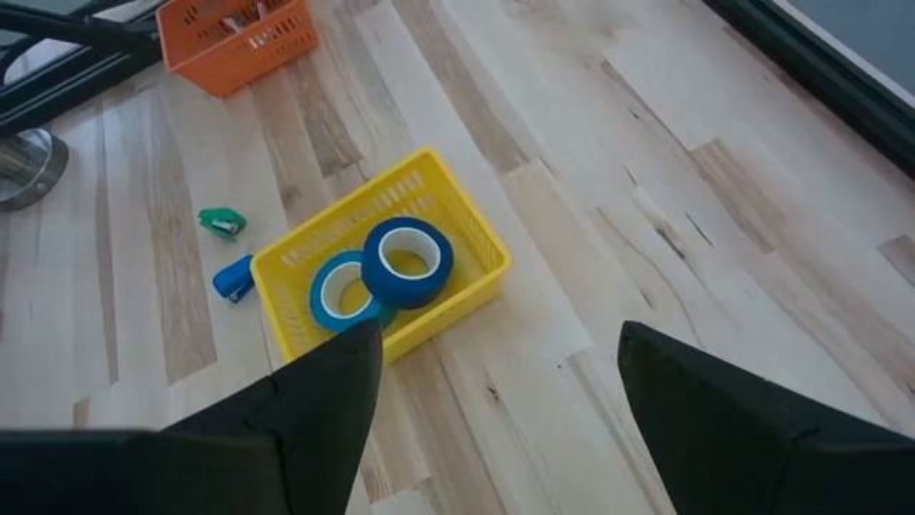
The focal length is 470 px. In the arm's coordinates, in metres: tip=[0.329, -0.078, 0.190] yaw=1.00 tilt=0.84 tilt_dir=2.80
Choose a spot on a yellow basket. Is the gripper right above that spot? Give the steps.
Yellow basket: pixel (418, 190)
Spot straight below the gripper: (552, 428)
Offset right in the picture ≈ -0.082 m
Offset up in the picture ≈ 0.165 m
Picture right, in the arm's axes = (cos(yaw), sin(yaw)) = (cos(1.00), sin(1.00)) = (0.540, 0.841)
Picture up, in the arm's axes = (-sin(yaw), cos(yaw)) = (-0.841, 0.540)
Move = offset right · picture right + offset up · picture up = -0.082 · (0.540, 0.841) + 0.165 · (-0.841, 0.540) = (-0.183, 0.020) m
Target = tip + move = (0.329, -0.078) + (-0.183, 0.020) = (0.146, -0.058) m
Length of the move = √((-0.183)² + 0.020²) = 0.184 m
Lined up (within 0.02 m)? 0.184 ≥ 0.02, so no
